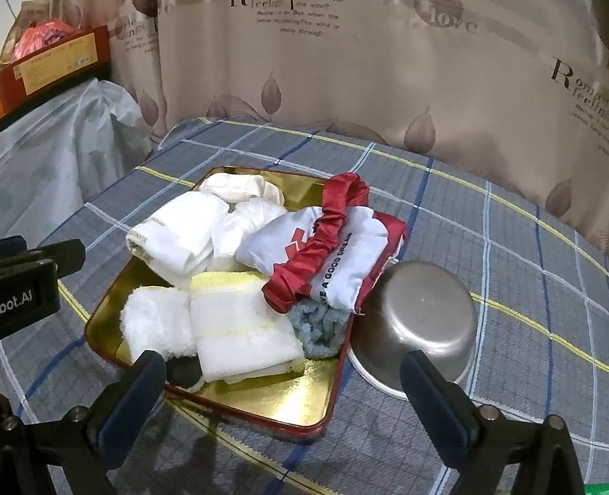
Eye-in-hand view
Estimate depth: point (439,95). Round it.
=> 36 centimeters.
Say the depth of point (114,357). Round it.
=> 14 centimeters.
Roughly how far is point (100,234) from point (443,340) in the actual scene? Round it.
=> 38 centimeters.
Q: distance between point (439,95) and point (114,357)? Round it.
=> 51 centimeters.
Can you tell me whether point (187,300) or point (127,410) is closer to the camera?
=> Point (127,410).
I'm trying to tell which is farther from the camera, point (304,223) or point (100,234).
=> Point (100,234).
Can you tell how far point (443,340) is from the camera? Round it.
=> 17 centimeters.
